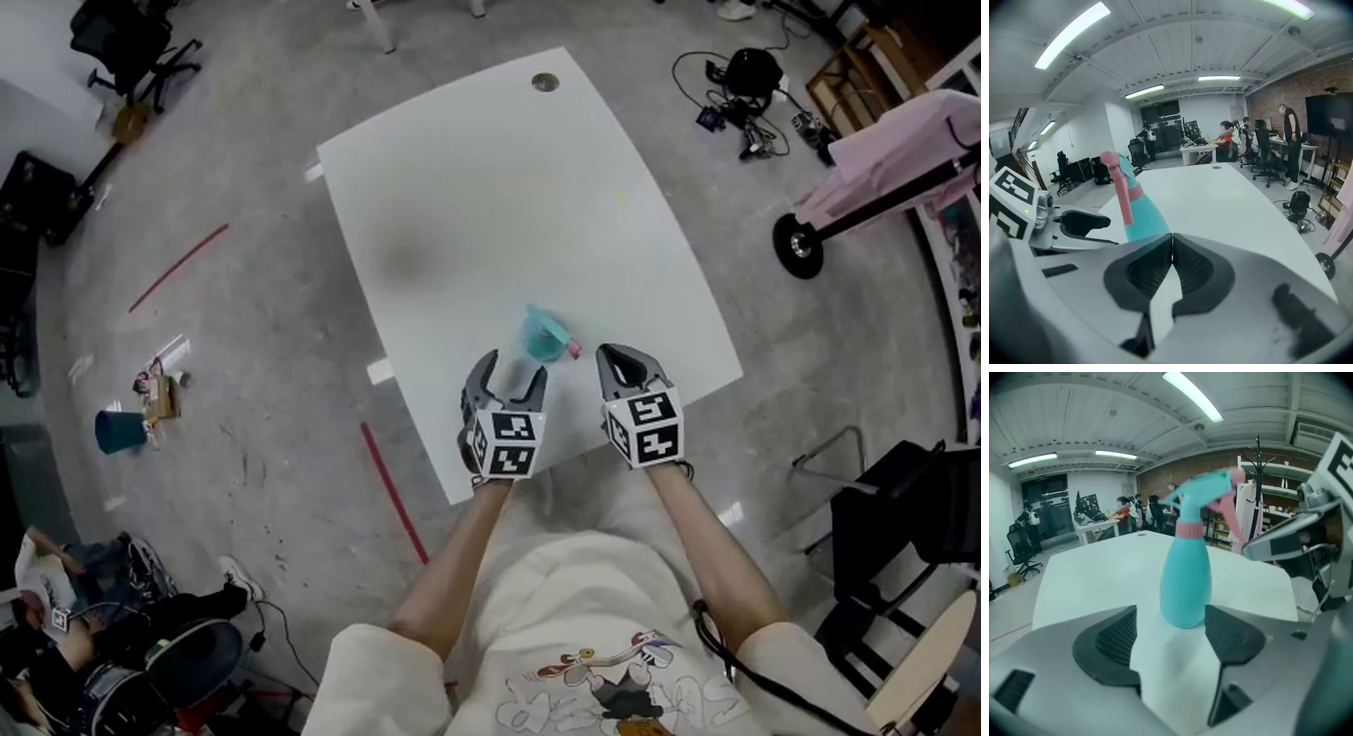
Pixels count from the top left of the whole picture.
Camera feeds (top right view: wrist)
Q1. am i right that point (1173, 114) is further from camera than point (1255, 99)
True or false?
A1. True.

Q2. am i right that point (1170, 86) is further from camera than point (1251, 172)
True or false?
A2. True.

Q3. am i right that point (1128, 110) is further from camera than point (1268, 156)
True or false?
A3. True.

